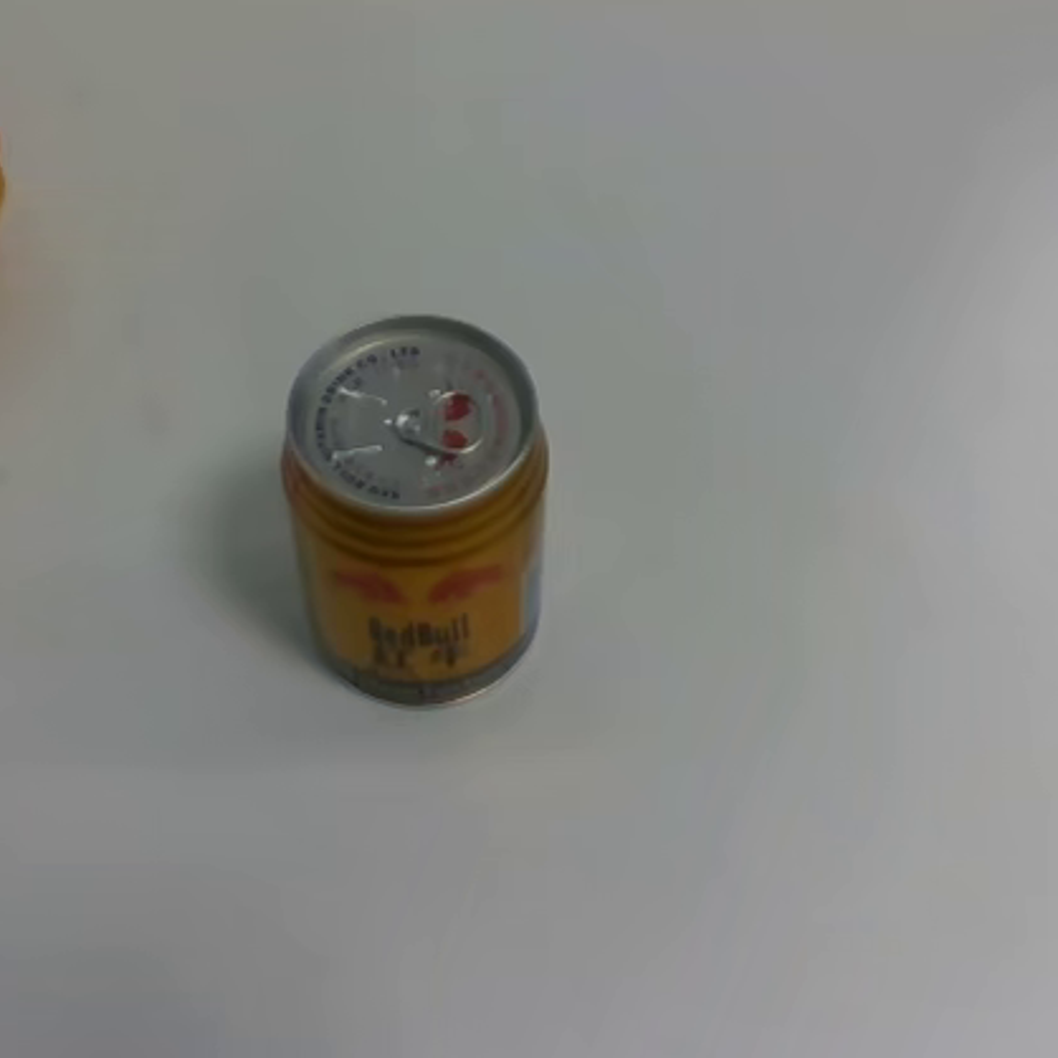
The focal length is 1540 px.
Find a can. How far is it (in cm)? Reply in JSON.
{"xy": [416, 451], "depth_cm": 35.7}
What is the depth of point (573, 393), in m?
0.48
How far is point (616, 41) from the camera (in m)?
0.60
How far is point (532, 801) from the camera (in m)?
0.39
